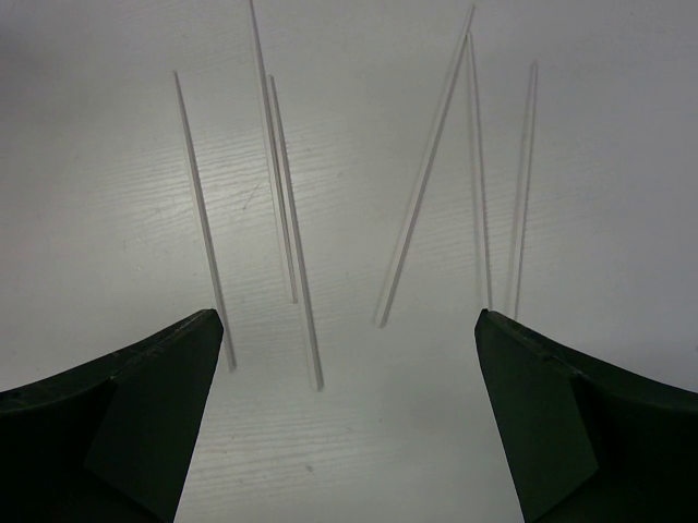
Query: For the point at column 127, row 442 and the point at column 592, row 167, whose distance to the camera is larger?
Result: That would be the point at column 592, row 167.
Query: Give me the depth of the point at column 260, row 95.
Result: Approximately 0.317 meters.
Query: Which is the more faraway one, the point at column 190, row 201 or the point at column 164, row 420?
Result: It would be the point at column 190, row 201.
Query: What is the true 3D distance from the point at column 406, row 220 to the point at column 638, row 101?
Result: I get 0.170 meters.
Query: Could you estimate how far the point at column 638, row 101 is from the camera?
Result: It's about 0.278 meters away.
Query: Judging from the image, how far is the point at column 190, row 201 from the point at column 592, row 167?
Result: Estimated: 0.285 meters.
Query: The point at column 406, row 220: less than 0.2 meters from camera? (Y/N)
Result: N
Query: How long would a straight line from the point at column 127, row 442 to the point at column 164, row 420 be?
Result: Around 0.017 meters, point to point.
